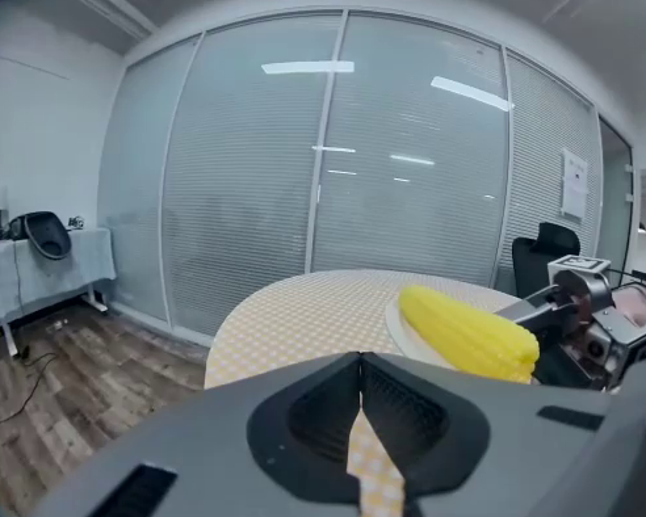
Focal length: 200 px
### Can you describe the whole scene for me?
A gripper looks out over a round table with a checked cover, where another robotic gripper is at a yellow corn cob by a pale plate. Behind it is a wall of glass panels with blinds, with a black chair on the right. On the left, a cloth-covered table holding dark equipment stands on a wood-look floor.

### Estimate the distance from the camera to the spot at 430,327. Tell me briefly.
The spot at 430,327 is at a depth of 14.7 cm.

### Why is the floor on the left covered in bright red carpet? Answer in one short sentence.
It isn't red carpet; the floor has a brownish-grey wood-plank look.

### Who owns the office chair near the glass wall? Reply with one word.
Unknown

